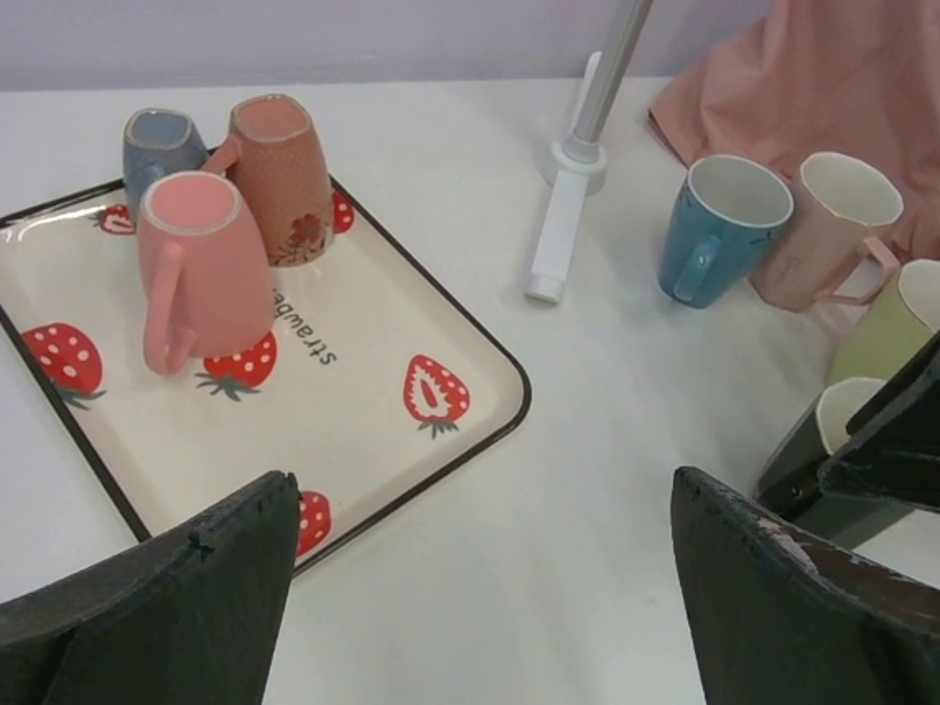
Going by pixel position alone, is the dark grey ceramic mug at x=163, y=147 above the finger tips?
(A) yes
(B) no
A
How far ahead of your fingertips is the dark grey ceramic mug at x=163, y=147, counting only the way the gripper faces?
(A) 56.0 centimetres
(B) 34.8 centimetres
B
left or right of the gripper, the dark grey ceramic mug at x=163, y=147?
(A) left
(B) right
A
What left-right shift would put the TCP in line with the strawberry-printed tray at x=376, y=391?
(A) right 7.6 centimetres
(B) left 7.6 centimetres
B
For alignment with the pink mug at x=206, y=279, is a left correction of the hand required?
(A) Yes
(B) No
A
